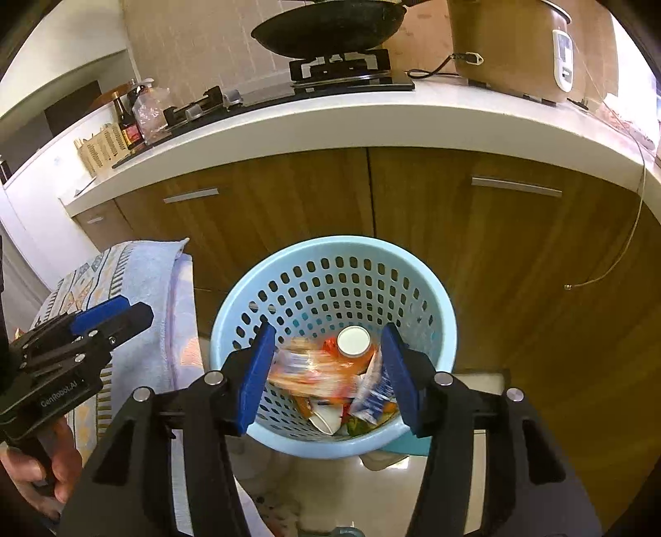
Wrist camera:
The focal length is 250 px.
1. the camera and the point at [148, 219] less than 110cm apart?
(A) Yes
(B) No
(A) Yes
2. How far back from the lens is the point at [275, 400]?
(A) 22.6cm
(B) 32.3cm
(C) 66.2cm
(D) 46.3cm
(B) 32.3cm
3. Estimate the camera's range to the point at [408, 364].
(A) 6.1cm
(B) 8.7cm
(B) 8.7cm
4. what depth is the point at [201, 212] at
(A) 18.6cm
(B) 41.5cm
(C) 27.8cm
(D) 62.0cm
(B) 41.5cm
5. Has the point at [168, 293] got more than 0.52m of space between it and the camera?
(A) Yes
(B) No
(B) No
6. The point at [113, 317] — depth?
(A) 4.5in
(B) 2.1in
(A) 4.5in
